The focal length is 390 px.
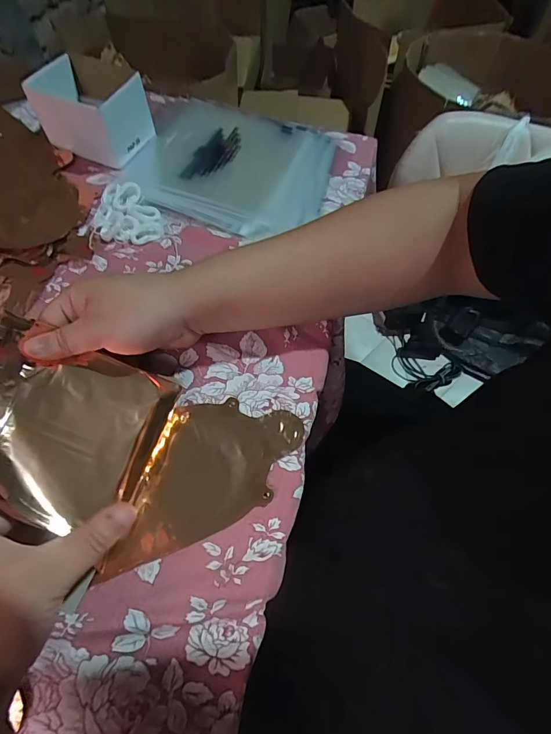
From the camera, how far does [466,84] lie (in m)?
1.31

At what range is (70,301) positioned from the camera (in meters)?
0.32

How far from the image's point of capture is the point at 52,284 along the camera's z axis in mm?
428

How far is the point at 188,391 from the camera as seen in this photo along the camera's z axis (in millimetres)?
375

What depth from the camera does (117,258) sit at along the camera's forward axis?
45.0cm

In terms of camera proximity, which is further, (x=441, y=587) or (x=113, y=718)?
(x=113, y=718)

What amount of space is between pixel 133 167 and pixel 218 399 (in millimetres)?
340

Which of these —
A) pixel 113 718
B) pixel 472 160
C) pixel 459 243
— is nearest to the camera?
pixel 113 718

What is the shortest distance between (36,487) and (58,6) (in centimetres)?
158.8

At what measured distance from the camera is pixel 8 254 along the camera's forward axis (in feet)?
1.44

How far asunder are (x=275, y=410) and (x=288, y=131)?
0.43 m

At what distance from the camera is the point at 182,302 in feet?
1.03

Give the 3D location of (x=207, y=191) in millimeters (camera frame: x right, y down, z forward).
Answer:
(-84, -219, 484)

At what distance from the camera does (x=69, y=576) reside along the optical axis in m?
0.23

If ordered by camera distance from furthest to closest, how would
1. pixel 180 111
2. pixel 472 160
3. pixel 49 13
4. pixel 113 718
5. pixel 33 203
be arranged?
pixel 49 13
pixel 472 160
pixel 180 111
pixel 33 203
pixel 113 718

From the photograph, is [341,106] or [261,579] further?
[341,106]

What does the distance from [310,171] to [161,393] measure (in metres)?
0.37

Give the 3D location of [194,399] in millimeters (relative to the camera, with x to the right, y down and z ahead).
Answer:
(-77, 31, 371)

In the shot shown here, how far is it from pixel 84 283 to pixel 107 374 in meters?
0.08

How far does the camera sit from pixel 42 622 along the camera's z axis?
0.707 ft

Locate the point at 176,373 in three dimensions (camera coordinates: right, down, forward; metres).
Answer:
(-0.098, 0.007, 0.382)

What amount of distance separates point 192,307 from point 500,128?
756mm

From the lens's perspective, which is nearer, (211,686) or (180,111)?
(211,686)
